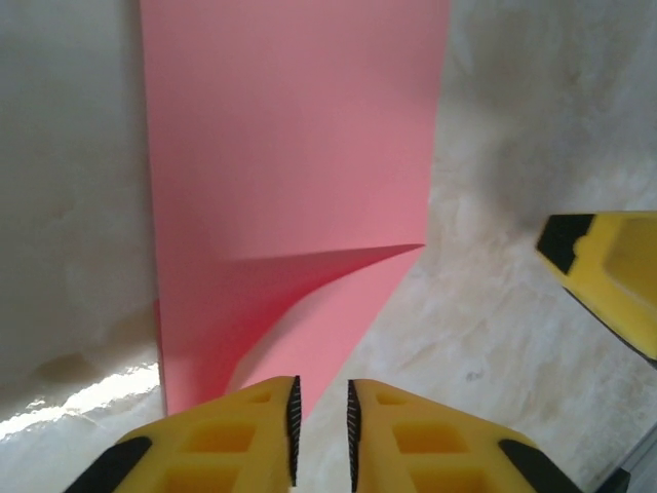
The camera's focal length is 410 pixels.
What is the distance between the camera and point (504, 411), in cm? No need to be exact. In camera coordinates, point (504, 411) has a depth of 23 cm.
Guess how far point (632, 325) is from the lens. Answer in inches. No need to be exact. Measured from the camera, point (632, 325) is 6 in away.
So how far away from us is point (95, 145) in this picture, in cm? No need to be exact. Looking through the camera, point (95, 145) is about 9 cm away.
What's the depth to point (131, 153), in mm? The distance from the camera to point (131, 153) is 91 mm.
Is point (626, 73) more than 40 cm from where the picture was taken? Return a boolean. False
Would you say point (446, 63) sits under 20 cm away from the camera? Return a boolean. True
